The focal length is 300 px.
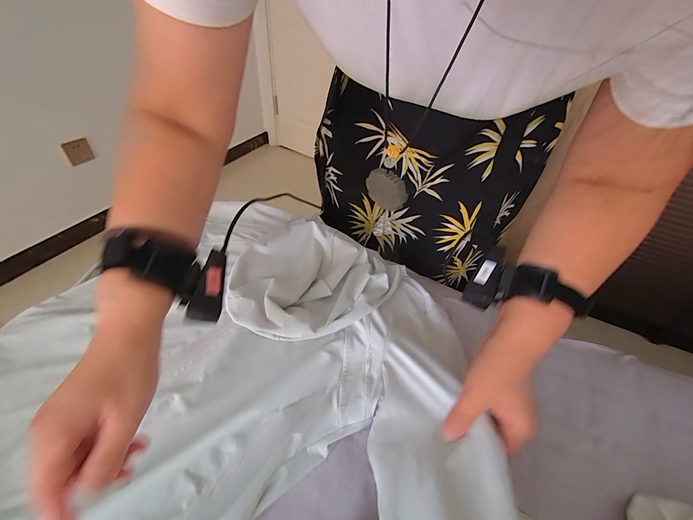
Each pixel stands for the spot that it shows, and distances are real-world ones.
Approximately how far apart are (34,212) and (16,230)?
0.270 feet

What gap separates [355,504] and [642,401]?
402 millimetres

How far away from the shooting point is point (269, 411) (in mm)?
340

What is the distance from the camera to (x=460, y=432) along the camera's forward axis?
282 millimetres

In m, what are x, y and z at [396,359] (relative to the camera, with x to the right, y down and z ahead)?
(0.061, 0.121, 0.373)

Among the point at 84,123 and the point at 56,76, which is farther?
the point at 84,123

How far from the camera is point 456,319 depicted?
1.538 feet

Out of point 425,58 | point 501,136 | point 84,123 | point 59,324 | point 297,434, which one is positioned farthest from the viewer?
point 84,123

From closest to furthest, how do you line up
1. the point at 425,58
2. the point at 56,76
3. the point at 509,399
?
the point at 425,58 → the point at 509,399 → the point at 56,76

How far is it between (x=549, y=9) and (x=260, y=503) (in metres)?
0.443

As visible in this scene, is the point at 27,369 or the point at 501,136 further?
the point at 501,136

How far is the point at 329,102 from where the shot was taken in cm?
55.8

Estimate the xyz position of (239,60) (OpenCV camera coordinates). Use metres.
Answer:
(-0.095, -0.177, 0.270)

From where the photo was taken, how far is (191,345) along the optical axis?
0.386m

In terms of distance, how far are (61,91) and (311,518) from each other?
5.008 feet

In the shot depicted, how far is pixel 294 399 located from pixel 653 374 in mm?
519

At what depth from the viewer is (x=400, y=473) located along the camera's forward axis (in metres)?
0.270

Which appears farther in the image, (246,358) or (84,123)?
(84,123)

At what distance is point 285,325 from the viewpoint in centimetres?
38.1

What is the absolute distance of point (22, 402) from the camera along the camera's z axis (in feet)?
1.055

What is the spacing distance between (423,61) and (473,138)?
0.871ft

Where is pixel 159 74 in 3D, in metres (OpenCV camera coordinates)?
(-0.151, -0.150, 0.245)

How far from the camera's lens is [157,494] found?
28.1 cm
